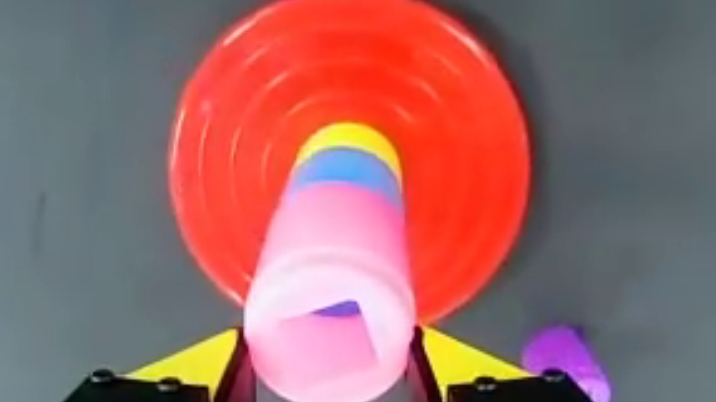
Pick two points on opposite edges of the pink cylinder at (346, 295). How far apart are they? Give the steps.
Real size ≈ 3.5 cm
Edges: (247, 295), (413, 295)
Apparent size = 413 − 247 = 166 px
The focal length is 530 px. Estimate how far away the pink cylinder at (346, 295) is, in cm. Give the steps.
Distance from the camera = focal length × real size ÷ apparent size = 530 × 3.5 ÷ 166 = 11.2 cm
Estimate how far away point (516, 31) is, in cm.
24.0
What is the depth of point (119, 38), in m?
0.249
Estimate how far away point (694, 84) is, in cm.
23.7
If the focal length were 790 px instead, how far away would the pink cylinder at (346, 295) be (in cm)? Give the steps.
Distance from the camera = focal length × real size ÷ apparent size = 790 × 3.5 ÷ 166 = 16.7 cm
